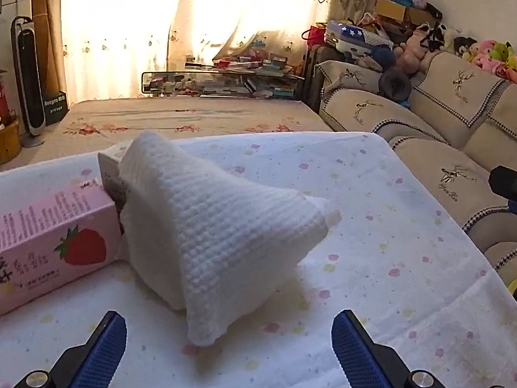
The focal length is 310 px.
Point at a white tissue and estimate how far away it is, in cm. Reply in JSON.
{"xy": [212, 239], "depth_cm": 13.5}
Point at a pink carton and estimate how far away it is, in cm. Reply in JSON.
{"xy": [9, 261], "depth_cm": 15.2}
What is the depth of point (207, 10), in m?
2.020
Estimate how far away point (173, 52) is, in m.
2.243
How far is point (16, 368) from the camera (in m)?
0.140
